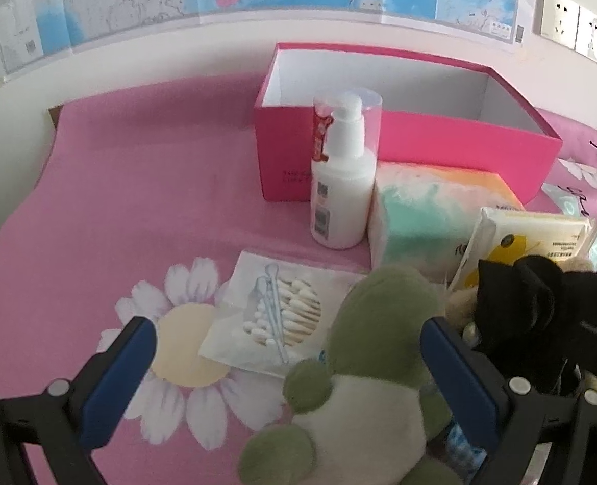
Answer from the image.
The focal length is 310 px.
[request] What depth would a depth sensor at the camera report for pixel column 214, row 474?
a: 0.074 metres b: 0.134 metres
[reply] b
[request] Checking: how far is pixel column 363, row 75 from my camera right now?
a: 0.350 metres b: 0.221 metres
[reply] a
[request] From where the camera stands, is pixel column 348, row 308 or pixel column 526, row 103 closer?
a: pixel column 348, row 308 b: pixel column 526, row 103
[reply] a
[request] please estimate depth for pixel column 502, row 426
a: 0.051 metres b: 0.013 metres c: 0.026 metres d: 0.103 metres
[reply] a
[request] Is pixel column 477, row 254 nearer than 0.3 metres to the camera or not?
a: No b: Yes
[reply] b
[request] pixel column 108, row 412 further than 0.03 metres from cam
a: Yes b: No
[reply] a
